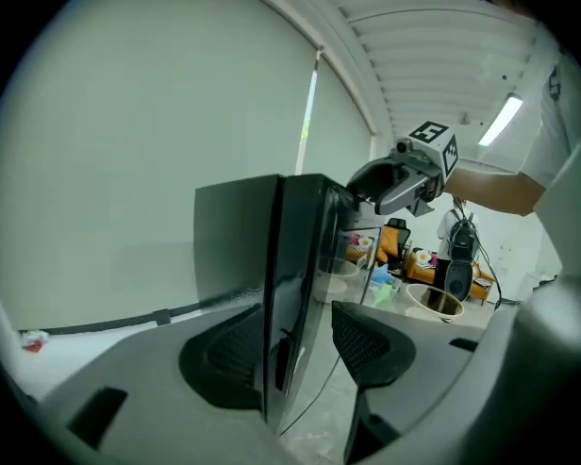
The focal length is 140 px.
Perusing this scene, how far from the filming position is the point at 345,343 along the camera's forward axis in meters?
0.075

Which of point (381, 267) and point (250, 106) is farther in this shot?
point (381, 267)

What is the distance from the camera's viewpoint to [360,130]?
64.54 inches

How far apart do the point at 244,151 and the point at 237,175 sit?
0.448 feet

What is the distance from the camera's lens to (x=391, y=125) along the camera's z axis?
1977mm

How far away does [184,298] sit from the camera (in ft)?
2.004

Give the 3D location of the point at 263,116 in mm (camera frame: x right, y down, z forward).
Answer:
(-156, -655, 671)

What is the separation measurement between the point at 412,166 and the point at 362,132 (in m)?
2.240

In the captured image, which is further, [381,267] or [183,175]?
[381,267]

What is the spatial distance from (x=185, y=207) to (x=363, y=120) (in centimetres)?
248.3

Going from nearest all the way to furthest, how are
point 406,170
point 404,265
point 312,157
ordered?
point 406,170 < point 312,157 < point 404,265

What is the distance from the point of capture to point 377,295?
144.2cm

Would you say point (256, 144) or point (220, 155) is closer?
point (220, 155)

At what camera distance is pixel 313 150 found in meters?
1.033

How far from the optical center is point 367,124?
69.69 inches

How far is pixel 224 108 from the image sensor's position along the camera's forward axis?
0.519m

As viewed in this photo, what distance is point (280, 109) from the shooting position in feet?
2.389

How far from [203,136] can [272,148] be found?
1.289 ft

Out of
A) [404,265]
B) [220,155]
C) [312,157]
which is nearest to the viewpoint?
[220,155]

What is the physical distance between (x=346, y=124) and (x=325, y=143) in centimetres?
58.4

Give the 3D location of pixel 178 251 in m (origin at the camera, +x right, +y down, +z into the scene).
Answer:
(-0.509, 0.085, 0.555)

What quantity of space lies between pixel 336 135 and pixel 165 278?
1.710m

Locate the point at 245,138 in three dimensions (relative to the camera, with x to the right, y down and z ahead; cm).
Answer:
(-23.3, -48.6, 64.3)
